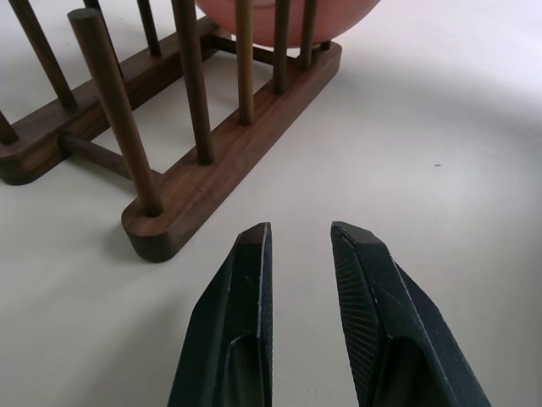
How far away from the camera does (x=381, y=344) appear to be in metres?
0.06

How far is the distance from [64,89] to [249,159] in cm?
11.5

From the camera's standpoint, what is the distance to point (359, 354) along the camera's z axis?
0.07 metres

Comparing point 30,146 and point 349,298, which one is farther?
point 30,146

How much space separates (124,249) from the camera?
0.504 ft

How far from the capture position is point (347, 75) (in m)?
0.27

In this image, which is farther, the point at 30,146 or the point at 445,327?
the point at 30,146

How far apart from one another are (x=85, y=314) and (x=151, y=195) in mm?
54

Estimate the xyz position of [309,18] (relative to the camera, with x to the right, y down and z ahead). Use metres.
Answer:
(0.024, -0.115, 0.204)

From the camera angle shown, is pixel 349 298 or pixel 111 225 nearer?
pixel 349 298

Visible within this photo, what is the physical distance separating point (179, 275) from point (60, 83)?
13.6cm

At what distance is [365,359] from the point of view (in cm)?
6.7

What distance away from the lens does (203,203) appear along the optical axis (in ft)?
0.52

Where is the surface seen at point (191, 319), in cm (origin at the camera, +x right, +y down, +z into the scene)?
(-1.5, 2.2, 6.5)

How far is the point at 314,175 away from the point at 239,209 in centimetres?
5.0

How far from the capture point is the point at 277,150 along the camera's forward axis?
207 millimetres

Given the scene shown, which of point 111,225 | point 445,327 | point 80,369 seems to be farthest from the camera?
point 111,225

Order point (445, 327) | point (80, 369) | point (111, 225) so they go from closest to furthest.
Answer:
point (445, 327)
point (80, 369)
point (111, 225)

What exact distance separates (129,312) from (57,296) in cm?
3.2

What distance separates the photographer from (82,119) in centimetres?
19.3

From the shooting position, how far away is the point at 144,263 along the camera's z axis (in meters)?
0.15

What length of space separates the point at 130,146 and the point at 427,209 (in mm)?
148

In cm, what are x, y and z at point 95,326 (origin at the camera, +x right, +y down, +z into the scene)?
(-6.8, 4.7, 12.8)
